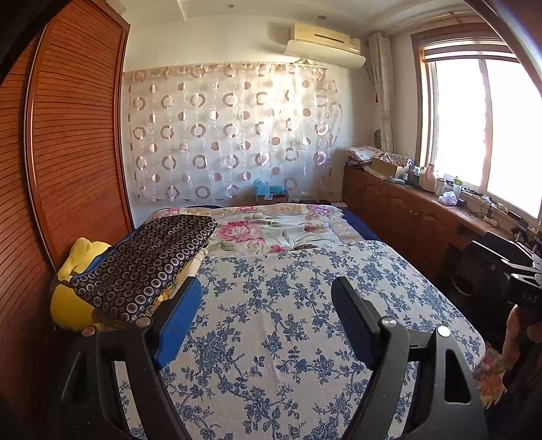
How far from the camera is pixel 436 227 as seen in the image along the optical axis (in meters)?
1.07

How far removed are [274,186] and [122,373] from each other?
2.02m

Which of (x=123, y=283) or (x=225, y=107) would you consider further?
(x=225, y=107)

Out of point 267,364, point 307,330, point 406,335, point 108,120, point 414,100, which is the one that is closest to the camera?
point 406,335

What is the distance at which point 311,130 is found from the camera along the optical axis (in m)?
1.94

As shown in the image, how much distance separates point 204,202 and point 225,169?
396 millimetres

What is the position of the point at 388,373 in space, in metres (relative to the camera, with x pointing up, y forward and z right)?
(-0.045, 0.045, 0.038)

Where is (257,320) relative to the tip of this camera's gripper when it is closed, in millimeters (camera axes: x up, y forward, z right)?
(-115, 182, -15)

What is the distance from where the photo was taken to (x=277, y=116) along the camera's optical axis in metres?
1.84

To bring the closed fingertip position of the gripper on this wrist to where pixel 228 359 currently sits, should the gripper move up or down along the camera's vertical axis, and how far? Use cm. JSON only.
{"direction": "down", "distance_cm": 14.8}

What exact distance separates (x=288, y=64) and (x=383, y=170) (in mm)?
1391

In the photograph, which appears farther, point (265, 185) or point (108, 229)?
point (265, 185)

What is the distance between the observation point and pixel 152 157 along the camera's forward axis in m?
1.77

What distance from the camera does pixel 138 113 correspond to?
61.16 inches

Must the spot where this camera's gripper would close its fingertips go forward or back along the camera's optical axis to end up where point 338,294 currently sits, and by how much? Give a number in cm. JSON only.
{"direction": "back", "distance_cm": 2.9}

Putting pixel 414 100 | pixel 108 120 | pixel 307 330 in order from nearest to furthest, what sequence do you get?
pixel 307 330, pixel 108 120, pixel 414 100

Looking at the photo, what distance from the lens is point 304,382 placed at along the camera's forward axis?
212 millimetres

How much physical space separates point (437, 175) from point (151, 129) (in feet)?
8.64

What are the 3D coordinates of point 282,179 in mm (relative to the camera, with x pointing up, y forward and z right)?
(488, 2102, 155)

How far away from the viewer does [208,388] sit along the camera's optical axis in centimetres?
19.9

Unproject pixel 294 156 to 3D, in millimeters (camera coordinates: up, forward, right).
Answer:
(720, 2025, 284)

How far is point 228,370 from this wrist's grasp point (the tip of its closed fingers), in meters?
0.19

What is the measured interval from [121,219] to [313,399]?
1.24 meters

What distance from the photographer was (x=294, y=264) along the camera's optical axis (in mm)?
448

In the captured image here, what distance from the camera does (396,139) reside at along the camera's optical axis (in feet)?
5.75

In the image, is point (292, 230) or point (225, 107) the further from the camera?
point (225, 107)

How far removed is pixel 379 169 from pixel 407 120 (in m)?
0.68
